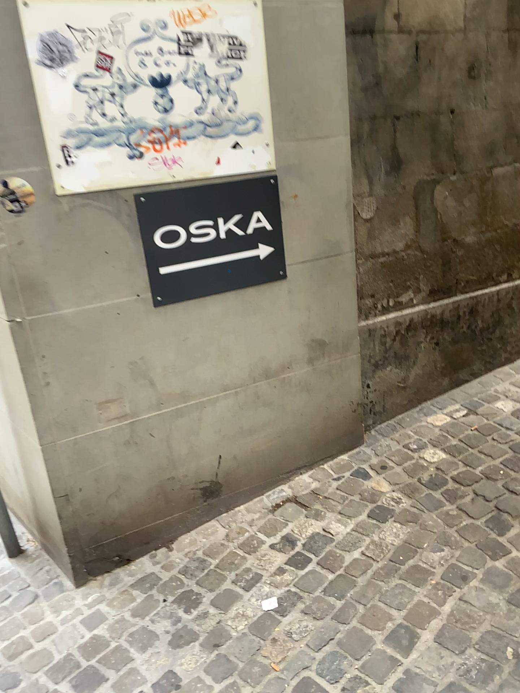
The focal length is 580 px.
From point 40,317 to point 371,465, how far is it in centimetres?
152

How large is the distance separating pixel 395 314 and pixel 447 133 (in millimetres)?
857

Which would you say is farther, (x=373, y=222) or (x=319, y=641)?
(x=373, y=222)

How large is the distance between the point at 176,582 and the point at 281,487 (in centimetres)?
63

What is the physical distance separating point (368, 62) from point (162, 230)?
1138mm

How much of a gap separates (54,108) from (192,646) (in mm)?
1737

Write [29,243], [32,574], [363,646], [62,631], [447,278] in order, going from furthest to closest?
[447,278], [32,574], [62,631], [29,243], [363,646]

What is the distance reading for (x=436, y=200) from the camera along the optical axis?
270 centimetres

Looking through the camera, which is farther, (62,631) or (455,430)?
(455,430)

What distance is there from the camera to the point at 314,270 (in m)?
2.38

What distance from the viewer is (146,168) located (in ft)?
6.44

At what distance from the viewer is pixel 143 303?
208 centimetres

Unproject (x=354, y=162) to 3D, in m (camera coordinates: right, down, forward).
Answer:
(0.41, -0.76, 2.46)

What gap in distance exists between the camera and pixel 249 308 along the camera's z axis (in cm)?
229

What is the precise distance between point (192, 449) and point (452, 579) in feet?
3.47

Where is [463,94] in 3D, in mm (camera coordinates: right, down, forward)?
(930, -1111, 2621)

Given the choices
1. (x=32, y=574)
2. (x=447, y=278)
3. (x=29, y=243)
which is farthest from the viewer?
(x=447, y=278)

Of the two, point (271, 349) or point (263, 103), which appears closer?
point (263, 103)

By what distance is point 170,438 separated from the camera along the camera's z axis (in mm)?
2268

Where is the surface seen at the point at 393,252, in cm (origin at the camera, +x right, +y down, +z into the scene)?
(62, -40, 266)

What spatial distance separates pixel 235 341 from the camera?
230cm

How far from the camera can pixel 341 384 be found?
2598mm

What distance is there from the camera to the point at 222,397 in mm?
2330
